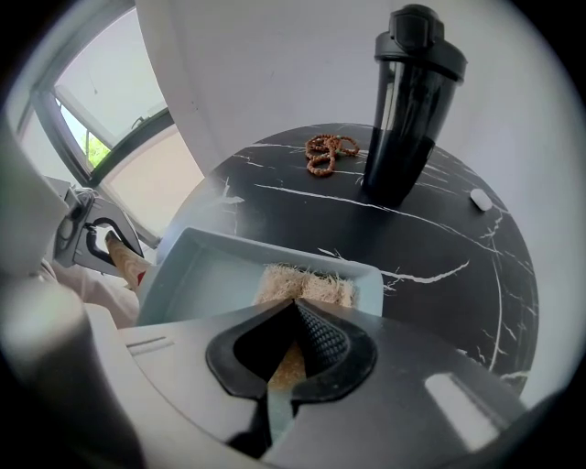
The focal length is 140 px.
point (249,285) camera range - 12.7 cm.
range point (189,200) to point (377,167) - 32.4 cm.
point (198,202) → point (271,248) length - 19.7 cm.
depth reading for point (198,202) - 22.0 cm.
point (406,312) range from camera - 9.4 cm.
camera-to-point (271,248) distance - 11.9 cm.
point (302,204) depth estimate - 18.2 cm.
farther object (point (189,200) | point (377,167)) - Point (189,200).
